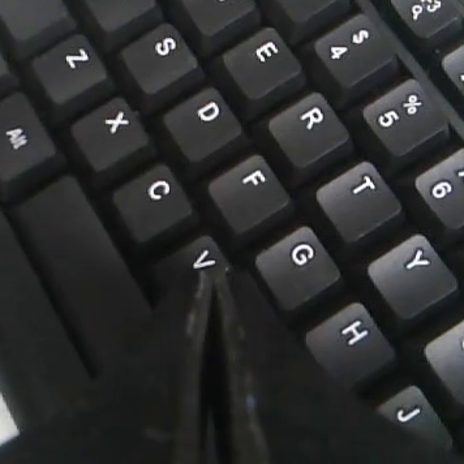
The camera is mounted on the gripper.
**Need the left-right offset of the keyboard at (136, 86) wrt the fingertips. Reply in plain English.**
That's 0.7 inches to the left.

**would 0.8 inches of forward travel leave the gripper short of the keyboard at (136, 86)
Reply YES or NO.**
YES

**on the wrist cam picture how far up or down is the keyboard at (136, 86) from where the fingers aim
Reply in plain English.**
1.6 inches up in the wrist view.

